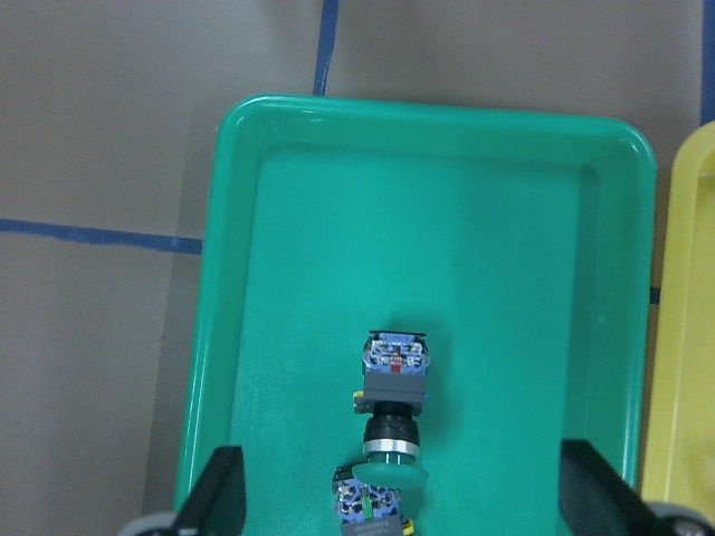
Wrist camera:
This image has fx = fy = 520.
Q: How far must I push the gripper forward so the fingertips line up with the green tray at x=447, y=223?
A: 0.167 m
